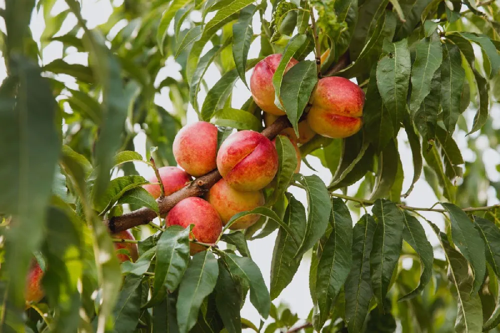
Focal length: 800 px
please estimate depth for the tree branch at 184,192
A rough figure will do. around 0.86 metres
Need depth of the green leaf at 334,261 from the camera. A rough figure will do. around 0.80 metres
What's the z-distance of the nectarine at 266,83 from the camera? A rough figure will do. around 0.87 metres
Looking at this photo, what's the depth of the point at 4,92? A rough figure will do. around 0.56 metres
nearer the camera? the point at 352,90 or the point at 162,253 the point at 162,253
